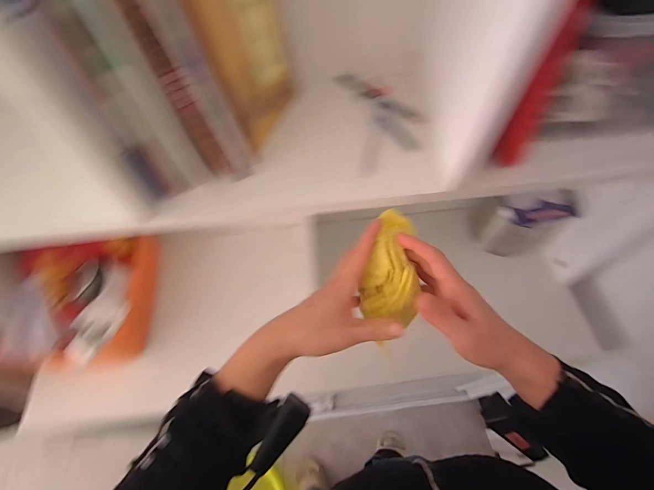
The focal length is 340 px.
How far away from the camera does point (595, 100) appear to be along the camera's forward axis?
37.2 centimetres

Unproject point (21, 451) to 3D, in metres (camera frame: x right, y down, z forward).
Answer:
(-1.097, 0.741, 1.207)

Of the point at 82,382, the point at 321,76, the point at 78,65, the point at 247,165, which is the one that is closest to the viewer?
the point at 78,65

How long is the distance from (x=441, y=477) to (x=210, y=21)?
467mm

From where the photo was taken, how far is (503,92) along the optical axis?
11.17 inches

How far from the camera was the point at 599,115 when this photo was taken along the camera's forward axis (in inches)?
15.44

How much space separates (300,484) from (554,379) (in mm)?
1141

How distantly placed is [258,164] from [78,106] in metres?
0.183

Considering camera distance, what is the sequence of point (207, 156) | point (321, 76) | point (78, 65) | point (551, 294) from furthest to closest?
point (551, 294) > point (321, 76) > point (207, 156) > point (78, 65)

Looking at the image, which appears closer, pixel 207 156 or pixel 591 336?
pixel 207 156

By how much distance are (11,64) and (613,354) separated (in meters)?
0.947

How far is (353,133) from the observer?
438 millimetres

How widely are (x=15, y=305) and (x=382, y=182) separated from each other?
0.629 metres

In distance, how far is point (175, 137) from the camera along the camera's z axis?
1.099 feet

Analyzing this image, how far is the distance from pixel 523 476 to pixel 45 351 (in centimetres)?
71.1

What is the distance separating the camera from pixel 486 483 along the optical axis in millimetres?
302

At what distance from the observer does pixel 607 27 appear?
298mm

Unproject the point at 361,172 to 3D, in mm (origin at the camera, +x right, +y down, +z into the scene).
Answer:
(43, -90, 421)

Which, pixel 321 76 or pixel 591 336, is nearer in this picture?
pixel 321 76

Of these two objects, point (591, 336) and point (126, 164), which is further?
point (591, 336)

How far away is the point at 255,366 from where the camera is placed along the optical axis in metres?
0.295

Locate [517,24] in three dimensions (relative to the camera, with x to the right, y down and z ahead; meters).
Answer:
(0.138, -0.160, 0.244)

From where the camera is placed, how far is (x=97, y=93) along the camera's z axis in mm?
271
